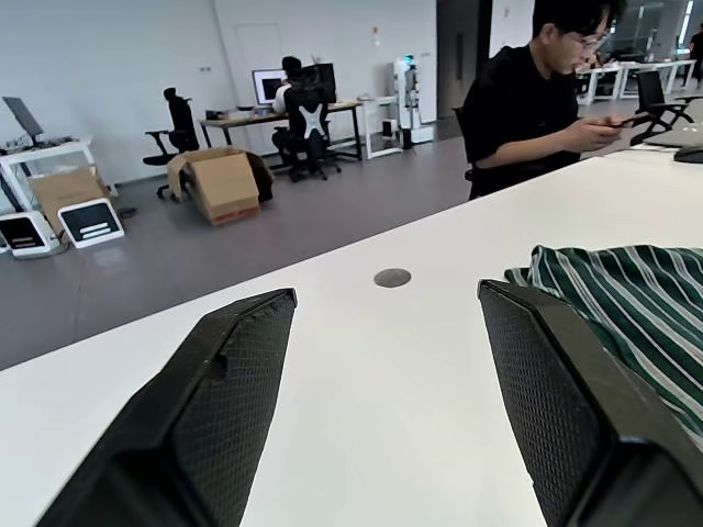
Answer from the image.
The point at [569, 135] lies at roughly 0.920 meters from the camera.
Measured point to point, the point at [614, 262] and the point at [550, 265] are 0.068 meters apart.
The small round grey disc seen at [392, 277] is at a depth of 0.475 meters.
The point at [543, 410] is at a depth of 0.065 meters.
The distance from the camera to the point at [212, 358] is 0.061 meters.
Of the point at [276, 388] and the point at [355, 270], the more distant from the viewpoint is the point at [355, 270].
